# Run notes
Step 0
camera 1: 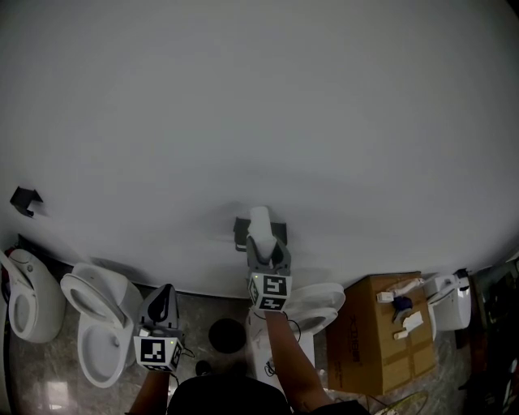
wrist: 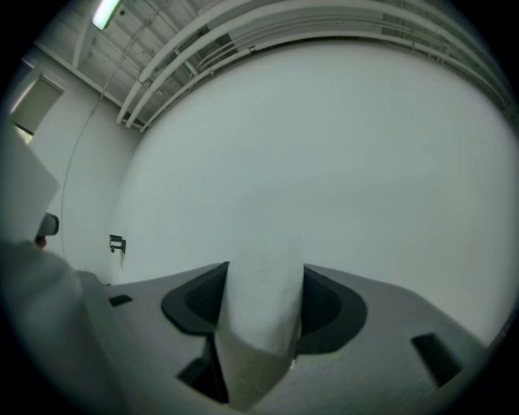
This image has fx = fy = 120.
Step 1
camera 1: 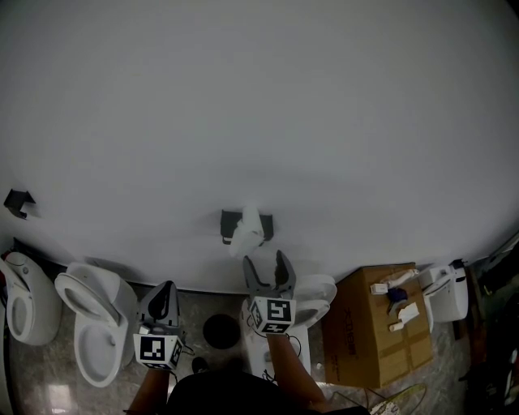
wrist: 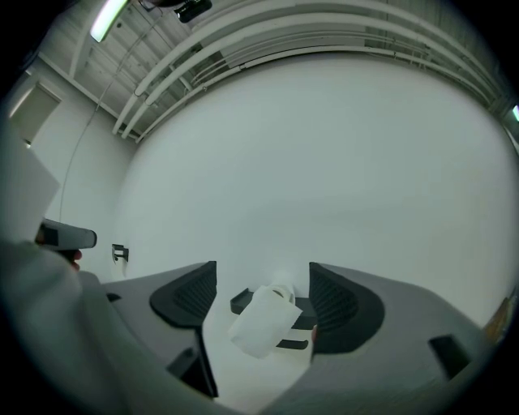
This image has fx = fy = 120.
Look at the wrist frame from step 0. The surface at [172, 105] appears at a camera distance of 1052mm.
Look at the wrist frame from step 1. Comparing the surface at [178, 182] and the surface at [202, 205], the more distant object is the surface at [178, 182].
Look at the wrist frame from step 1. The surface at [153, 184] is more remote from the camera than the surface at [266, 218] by 322mm.
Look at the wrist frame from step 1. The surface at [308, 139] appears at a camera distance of 353mm.
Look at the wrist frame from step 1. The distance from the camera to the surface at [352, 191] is 266mm.
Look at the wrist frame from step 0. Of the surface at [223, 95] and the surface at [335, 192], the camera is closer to the surface at [335, 192].
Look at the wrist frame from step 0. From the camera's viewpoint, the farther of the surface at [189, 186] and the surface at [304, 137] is the surface at [189, 186].
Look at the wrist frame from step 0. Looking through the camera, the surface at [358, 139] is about 212mm away.
